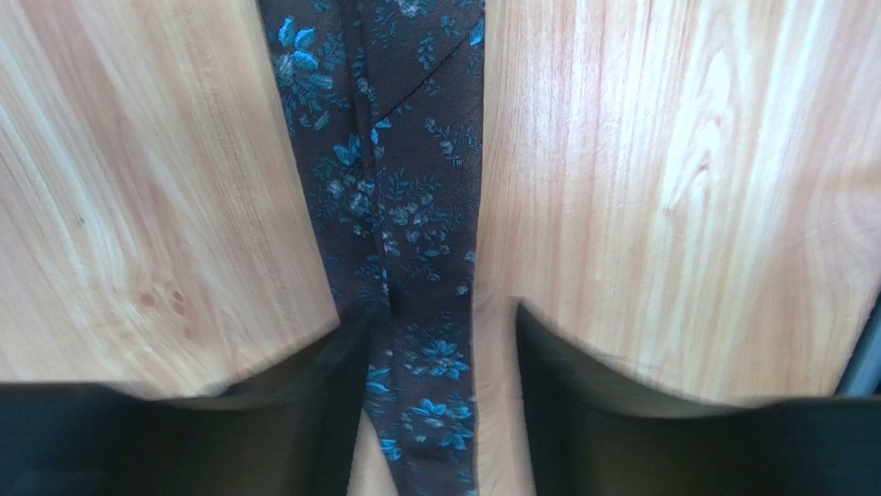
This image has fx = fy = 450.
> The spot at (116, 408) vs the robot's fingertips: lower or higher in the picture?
Lower.
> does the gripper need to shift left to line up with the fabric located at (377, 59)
Yes.
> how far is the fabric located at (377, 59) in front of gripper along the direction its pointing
2.9 centimetres.
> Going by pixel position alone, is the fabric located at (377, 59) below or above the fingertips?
Above.
